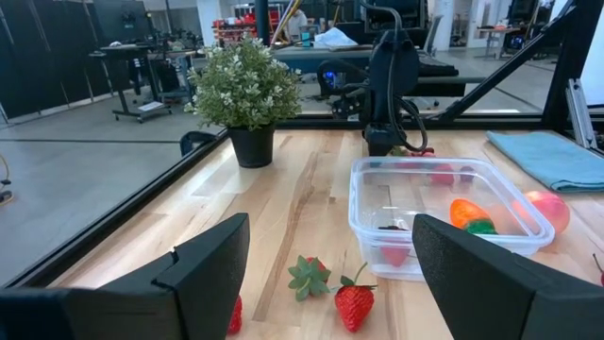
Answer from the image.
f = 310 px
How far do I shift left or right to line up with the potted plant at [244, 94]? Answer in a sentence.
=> It comes to 10.3 centimetres to the left.
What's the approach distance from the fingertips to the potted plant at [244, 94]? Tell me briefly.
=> Something like 38.3 centimetres.
